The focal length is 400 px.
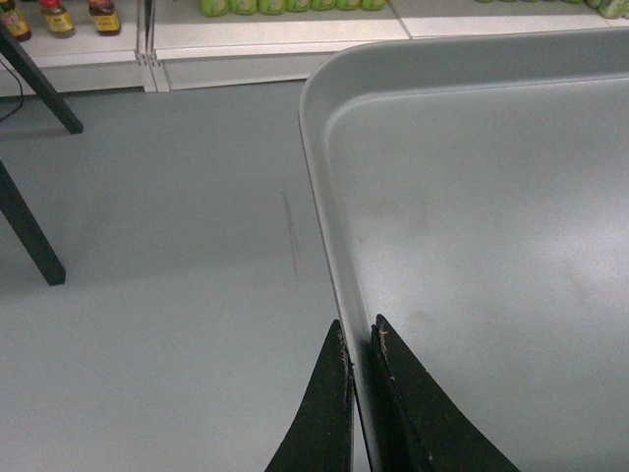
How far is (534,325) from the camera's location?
0.106 metres

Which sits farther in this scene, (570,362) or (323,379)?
(570,362)

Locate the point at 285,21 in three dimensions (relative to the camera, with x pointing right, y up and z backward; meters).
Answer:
(-0.127, 0.805, -1.424)

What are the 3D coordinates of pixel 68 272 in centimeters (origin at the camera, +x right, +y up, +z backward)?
(-64.3, -7.4, -100.8)

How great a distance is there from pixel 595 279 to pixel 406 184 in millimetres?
62

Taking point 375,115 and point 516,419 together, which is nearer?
point 516,419

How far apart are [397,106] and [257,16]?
4.984 ft

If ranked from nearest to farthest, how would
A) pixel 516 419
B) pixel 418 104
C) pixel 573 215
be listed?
pixel 516 419 → pixel 573 215 → pixel 418 104

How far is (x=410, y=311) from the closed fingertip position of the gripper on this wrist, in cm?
1.7

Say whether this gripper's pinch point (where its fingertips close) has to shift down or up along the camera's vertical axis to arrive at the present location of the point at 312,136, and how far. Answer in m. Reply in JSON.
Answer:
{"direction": "up", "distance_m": 0.058}

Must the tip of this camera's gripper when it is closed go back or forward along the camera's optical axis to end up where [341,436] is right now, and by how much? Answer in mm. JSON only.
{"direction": "back", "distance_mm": 36}

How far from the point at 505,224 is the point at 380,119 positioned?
5.5 centimetres

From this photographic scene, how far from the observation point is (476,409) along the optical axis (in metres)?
0.094

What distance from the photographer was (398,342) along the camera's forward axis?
83mm

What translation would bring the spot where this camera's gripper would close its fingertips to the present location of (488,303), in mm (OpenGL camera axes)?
(38, 6, -9)

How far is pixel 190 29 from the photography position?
134.6 cm

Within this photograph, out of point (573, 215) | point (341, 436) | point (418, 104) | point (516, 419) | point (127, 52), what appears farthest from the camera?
point (127, 52)

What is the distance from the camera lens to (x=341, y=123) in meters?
0.138

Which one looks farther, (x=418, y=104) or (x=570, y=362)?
(x=418, y=104)

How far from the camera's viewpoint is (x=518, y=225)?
4.80 inches

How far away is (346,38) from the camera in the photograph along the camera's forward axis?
139.1cm

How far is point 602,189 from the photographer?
13.1 centimetres

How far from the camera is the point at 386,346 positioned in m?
0.083

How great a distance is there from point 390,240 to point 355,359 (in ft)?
0.139

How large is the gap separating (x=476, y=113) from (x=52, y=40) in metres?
1.549

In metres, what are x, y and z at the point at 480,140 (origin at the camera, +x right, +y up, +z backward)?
(0.056, 0.037, -0.139)
